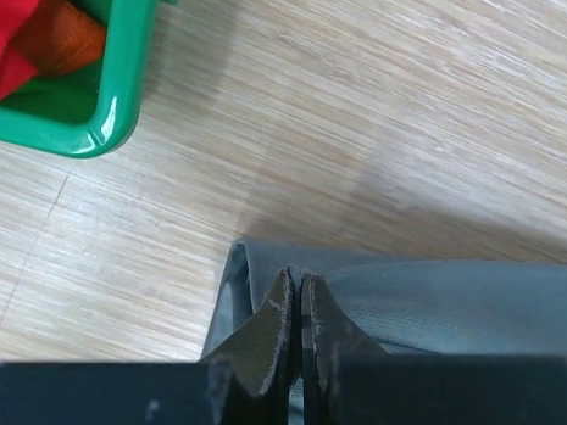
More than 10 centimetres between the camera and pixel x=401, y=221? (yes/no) yes
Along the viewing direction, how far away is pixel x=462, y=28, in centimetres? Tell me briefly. The range from the camera to pixel x=462, y=28 is 21.5 centimetres.
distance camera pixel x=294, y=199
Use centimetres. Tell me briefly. Pixel x=294, y=199 has a depth from the camera of 23.4 centimetres.
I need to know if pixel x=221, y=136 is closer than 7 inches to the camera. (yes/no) no
